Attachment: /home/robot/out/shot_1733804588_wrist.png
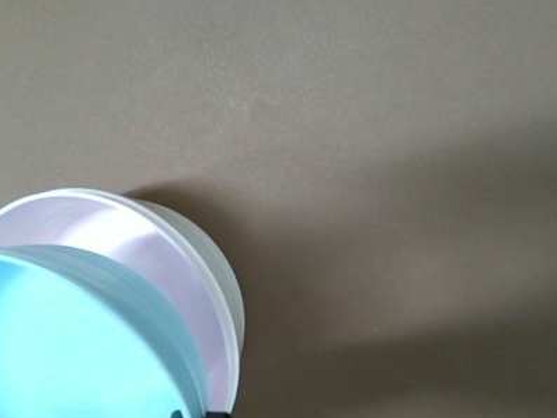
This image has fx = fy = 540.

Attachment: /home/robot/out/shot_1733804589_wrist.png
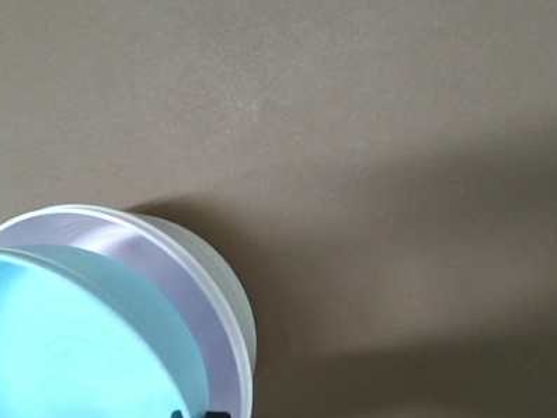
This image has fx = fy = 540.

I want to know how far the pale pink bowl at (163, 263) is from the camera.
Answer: 21.2 cm
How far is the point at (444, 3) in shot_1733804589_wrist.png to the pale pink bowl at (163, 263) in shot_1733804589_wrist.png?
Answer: 13.7 cm
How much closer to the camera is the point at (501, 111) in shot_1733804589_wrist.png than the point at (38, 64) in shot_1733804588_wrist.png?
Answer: 4.9 cm
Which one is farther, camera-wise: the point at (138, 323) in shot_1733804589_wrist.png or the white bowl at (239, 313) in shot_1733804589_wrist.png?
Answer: the white bowl at (239, 313) in shot_1733804589_wrist.png
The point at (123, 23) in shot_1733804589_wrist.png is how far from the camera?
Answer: 21.7 cm
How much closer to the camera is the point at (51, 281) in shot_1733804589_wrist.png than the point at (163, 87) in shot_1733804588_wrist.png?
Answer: 5.3 cm
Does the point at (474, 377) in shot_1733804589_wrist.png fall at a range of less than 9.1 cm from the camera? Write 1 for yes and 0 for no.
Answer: 0
